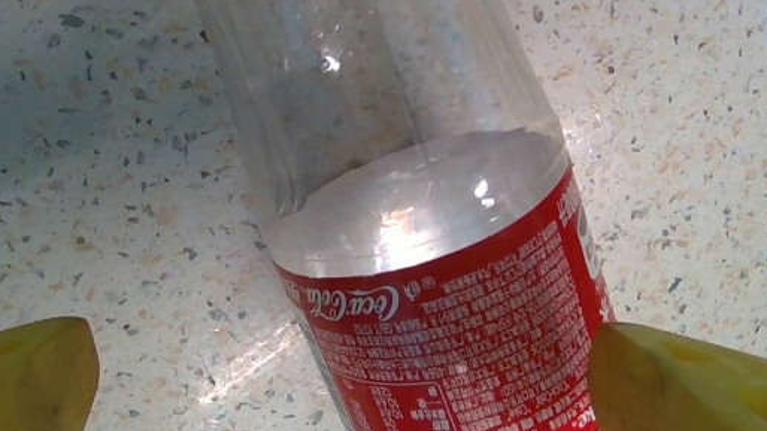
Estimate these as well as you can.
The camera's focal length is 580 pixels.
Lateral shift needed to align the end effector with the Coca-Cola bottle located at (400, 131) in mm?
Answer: right: 15 mm
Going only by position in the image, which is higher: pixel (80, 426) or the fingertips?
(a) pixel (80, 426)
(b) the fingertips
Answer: (b)
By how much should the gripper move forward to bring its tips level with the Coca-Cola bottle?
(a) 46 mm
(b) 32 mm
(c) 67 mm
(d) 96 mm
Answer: (c)
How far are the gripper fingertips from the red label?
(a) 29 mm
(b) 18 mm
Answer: (b)
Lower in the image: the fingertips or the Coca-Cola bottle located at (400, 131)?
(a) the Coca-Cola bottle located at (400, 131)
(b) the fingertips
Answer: (b)
